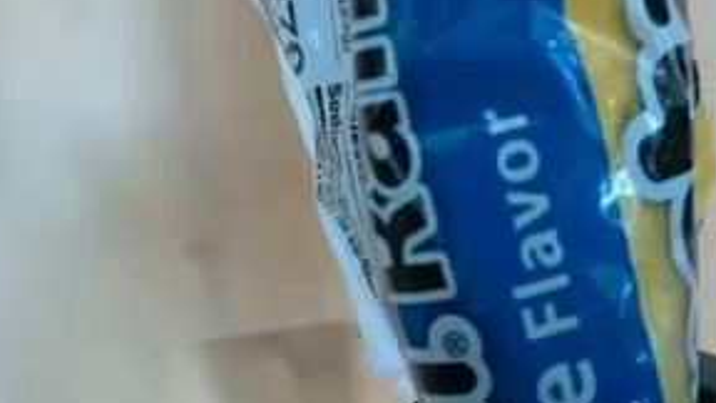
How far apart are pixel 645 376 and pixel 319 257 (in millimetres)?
153

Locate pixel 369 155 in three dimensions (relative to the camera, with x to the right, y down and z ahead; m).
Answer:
(0.001, -0.003, 0.059)

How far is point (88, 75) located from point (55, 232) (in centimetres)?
3.7

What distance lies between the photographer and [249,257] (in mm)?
205

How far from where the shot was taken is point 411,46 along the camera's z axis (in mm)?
58

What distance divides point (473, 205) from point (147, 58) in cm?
15.4

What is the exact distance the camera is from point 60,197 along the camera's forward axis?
0.649 ft

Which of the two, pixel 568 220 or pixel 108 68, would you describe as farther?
pixel 108 68

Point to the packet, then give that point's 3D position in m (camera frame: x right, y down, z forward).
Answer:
(528, 205), at (0.012, 0.000, 0.056)

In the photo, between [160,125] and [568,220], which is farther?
[160,125]

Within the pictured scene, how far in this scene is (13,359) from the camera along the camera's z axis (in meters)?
0.201

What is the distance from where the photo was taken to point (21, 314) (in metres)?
0.200

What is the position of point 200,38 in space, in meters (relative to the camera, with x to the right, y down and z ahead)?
(-0.035, -0.038, 0.196)

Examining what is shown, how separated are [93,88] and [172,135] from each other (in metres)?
0.020

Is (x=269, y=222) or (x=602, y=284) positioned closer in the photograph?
(x=602, y=284)

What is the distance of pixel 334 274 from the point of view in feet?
0.684

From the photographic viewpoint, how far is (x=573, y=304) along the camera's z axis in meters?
0.056

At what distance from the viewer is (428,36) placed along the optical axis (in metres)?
0.057
